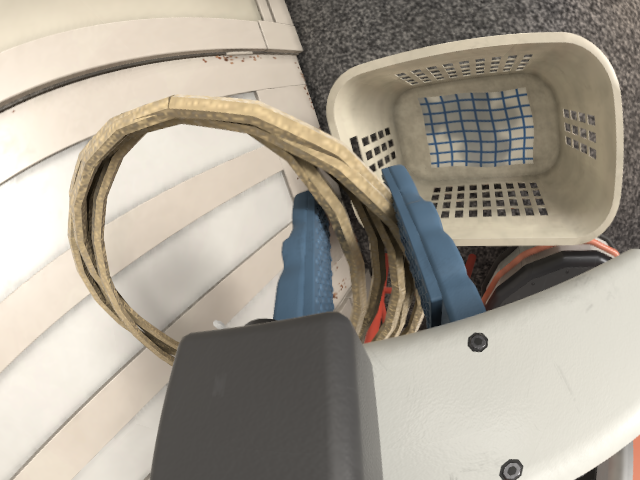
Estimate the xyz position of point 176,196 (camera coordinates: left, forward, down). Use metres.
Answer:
(0.259, 0.440, -0.079)

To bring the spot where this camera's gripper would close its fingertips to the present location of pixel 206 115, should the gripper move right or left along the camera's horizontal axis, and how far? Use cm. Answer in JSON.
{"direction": "left", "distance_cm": 4.0}

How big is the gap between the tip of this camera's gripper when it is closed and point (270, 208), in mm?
536

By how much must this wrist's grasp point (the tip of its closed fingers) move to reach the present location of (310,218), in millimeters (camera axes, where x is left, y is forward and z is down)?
(6, -25, 9)

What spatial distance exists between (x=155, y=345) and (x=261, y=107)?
223 millimetres

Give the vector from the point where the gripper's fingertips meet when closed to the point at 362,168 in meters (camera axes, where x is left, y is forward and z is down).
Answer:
(-0.014, -0.040, -0.008)

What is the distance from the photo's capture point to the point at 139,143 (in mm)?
381

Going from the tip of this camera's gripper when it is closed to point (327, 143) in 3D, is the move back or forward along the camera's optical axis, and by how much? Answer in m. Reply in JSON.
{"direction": "back", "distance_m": 0.047}

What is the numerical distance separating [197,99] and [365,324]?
0.529 ft

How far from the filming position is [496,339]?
0.042 m

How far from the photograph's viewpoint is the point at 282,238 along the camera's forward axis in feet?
2.207

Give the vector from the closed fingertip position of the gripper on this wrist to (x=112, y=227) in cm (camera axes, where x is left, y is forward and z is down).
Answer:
(32.9, 20.6, -0.2)

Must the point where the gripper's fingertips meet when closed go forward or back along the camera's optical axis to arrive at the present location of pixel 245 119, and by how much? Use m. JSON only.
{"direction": "back", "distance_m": 0.055}

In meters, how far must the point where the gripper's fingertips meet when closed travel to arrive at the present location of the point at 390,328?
0.088

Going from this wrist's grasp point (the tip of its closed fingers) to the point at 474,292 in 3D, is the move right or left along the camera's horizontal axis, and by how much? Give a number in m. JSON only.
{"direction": "right", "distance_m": 0.038}

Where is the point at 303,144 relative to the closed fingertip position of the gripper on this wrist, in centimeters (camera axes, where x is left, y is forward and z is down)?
(0.7, -4.7, -1.5)

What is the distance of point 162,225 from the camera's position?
418 millimetres

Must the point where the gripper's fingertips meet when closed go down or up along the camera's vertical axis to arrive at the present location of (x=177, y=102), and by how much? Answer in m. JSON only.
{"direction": "up", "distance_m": 0.029}

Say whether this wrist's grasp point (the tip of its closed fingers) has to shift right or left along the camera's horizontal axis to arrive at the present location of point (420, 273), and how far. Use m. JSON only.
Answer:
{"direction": "right", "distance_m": 0.027}

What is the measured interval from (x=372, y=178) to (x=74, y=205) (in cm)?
14.5
